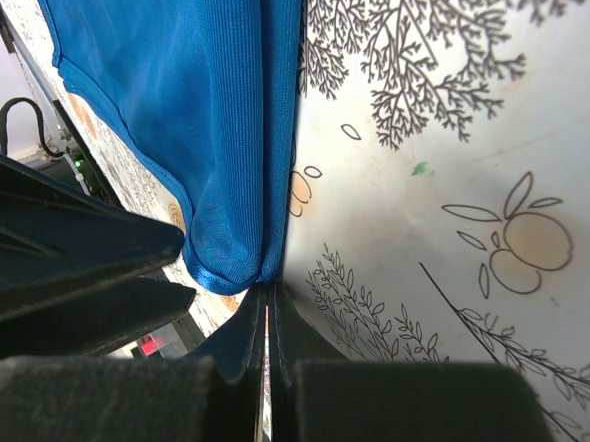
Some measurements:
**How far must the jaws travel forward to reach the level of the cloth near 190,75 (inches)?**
~1.2 in.

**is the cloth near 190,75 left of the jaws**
Yes.

